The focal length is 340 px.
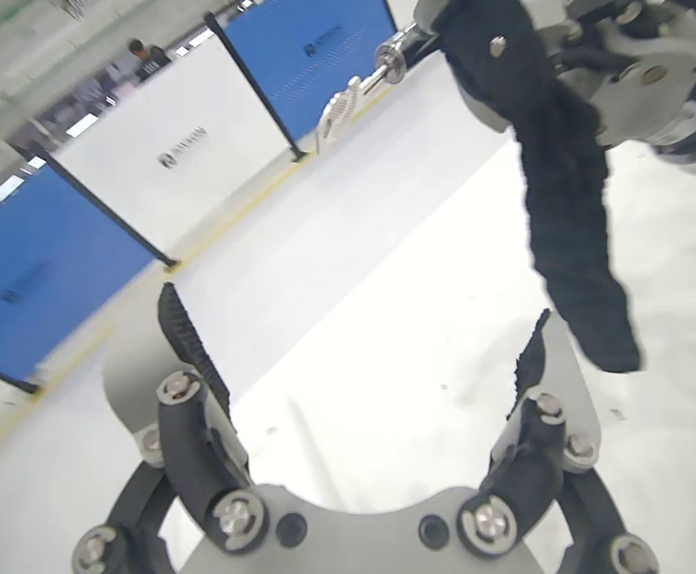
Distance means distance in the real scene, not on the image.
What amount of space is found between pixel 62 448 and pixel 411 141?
279.9cm

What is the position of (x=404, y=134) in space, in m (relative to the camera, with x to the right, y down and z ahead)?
(0.390, -1.050, 2.299)

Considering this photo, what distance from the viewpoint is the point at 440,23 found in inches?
5.63

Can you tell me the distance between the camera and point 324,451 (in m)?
0.40

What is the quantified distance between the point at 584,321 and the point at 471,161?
1.79 meters

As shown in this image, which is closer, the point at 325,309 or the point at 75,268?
the point at 325,309

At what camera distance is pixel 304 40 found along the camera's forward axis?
8.734 feet

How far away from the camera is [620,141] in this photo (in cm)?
18.3

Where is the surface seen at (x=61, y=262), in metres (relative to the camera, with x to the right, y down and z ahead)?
(-2.018, -0.173, 2.360)

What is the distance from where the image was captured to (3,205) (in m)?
2.09

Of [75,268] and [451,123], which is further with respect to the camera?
[75,268]

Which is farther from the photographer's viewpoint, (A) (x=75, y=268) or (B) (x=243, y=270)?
(A) (x=75, y=268)

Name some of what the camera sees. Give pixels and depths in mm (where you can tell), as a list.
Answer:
- strap [567,215]: 141 mm
- key [342,111]

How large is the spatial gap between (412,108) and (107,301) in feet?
9.11

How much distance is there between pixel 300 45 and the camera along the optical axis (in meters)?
2.66

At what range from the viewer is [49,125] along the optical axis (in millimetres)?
4255

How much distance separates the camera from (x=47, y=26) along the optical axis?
175.75 inches

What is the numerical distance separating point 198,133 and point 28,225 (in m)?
1.28
